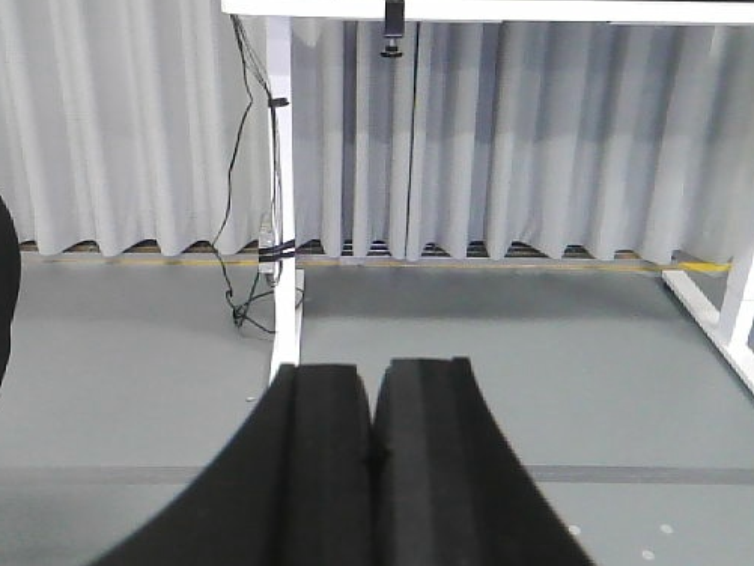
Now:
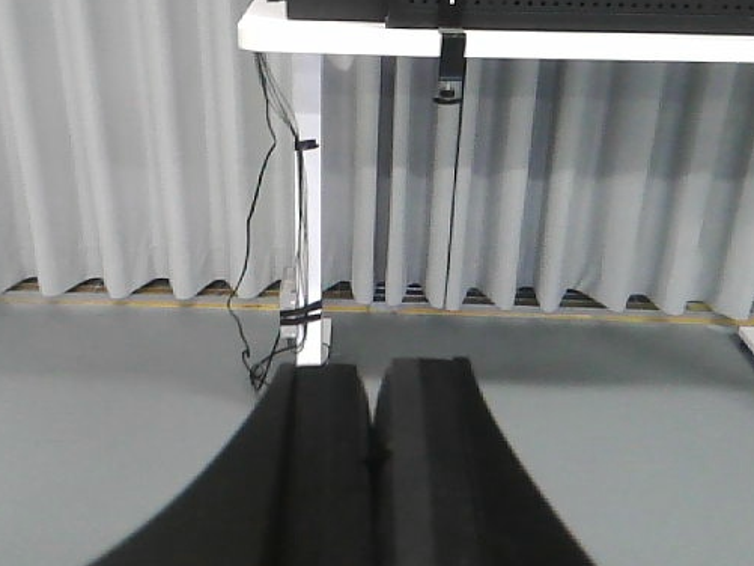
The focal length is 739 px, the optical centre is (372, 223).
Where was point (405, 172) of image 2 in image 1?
[367, 137]
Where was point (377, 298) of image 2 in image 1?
[345, 253]
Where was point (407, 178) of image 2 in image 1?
[369, 142]
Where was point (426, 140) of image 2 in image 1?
[385, 109]
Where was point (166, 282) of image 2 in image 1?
[154, 242]
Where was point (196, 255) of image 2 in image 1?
[180, 217]
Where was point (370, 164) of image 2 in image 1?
[337, 131]
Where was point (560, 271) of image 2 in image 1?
[506, 225]
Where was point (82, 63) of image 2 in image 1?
[76, 42]
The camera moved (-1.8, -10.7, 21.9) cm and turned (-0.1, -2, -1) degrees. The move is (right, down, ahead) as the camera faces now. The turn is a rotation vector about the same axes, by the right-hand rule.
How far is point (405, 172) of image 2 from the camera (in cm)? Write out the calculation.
Same point in image 1: (367, 137)
Lens distortion: small
Corrected for the turn = (367, 137) rotated by (0.1, 2, 1) degrees = (394, 136)
Parallax in y = 136 − 172 = -36 px
Pixels from centre = 136 − 223 = -87 px
Depth = (focal length × move down − pixels from centre × move ahead) / parallax = (739 × (-10.7) − (-87) × 21.9) / (-36) = (-7907.3 − (-1905.3)) / (-36) = -6002 / (-36) = 166.7 cm
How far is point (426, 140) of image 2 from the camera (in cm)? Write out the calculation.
Same point in image 1: (385, 109)
Lens distortion: small
Corrected for the turn = (385, 109) rotated by (0.1, 2, 1) degrees = (413, 108)
Parallax in y = 108 − 140 = -32 px
Pixels from centre = 108 − 223 = -115 px
Depth = (focal length × move down − pixels from centre × move ahead) / parallax = (739 × (-10.7) − (-115) × 21.9) / (-32) = (-7907.3 − (-2518.5)) / (-32) = -5388.8 / (-32) = 168.4 cm
